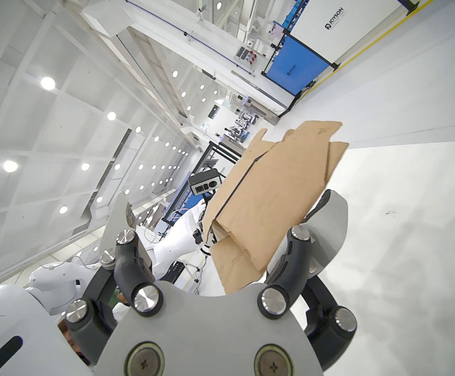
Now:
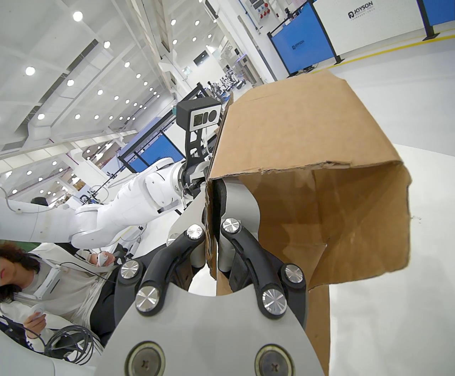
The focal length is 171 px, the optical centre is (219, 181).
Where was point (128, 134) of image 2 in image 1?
[169, 193]
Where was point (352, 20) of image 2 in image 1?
[331, 30]
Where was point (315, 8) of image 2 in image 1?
[293, 35]
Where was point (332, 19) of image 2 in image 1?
[312, 37]
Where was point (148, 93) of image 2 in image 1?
[178, 155]
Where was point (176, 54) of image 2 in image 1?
[192, 117]
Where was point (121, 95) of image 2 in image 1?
[157, 164]
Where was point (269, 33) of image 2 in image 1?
[262, 72]
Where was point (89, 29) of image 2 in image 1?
[122, 123]
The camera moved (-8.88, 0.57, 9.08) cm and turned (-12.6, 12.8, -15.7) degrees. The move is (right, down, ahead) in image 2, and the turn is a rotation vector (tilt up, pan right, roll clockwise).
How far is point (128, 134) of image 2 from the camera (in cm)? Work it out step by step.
Same point in image 1: (169, 193)
Lens distortion: small
With the camera's turn undone = (169, 193) rotated by (12.6, -12.8, 15.7) degrees = (127, 133)
Disparity in x = 127 − 128 = -1 px, too small to triangulate
Estimated depth ≈ 607.1 cm
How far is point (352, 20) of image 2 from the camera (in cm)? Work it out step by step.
Same point in image 1: (331, 30)
Lens distortion: too large to triangulate
Estimated depth ≈ 207.2 cm
